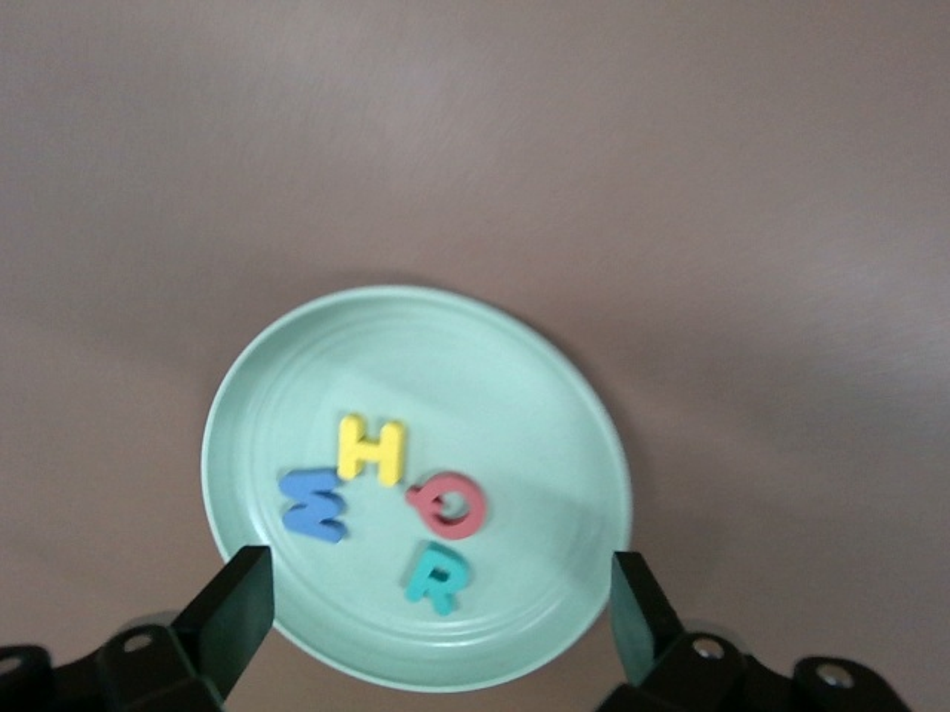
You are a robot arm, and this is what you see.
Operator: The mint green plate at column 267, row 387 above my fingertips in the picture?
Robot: yes
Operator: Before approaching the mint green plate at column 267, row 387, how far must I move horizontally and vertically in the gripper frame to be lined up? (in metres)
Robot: 0.092 m left, 0.040 m up
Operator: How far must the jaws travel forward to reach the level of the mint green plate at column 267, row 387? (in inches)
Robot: 4.6 in
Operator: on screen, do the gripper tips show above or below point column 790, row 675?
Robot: above
